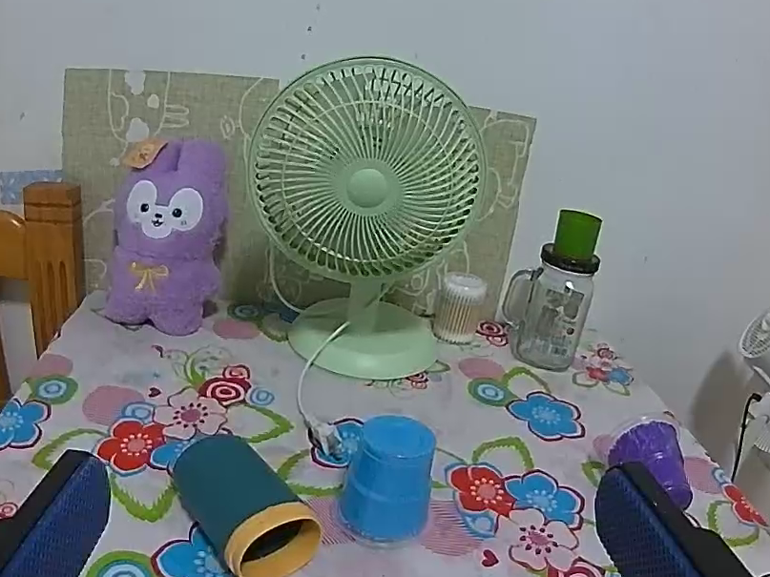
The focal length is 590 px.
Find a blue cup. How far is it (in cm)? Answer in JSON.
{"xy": [387, 481], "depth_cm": 38.2}
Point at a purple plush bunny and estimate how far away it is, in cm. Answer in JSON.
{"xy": [164, 236], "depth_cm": 62.9}
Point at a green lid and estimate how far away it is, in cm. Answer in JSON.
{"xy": [577, 236], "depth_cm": 63.8}
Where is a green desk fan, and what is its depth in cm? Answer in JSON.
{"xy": [367, 213], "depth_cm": 51.5}
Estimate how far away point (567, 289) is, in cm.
65.2
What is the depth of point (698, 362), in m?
0.89
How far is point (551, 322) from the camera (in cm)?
66.5
